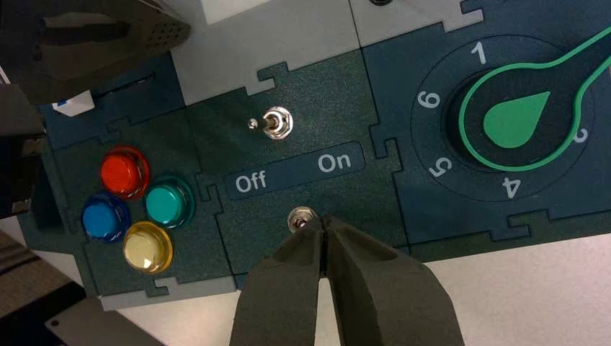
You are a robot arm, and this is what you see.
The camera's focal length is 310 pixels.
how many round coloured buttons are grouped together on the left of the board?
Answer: there are four of them.
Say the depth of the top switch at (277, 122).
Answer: ~15.8 cm
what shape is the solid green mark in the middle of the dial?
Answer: a teardrop
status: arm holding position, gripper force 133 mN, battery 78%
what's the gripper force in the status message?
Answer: the gripper force is 133 mN.
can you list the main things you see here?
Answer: i can see a dark puzzle-edged board with coloured buttons, metal switches, an off/on label and a numbered dial, plus dark gripper fingers and a pale surface underneath.
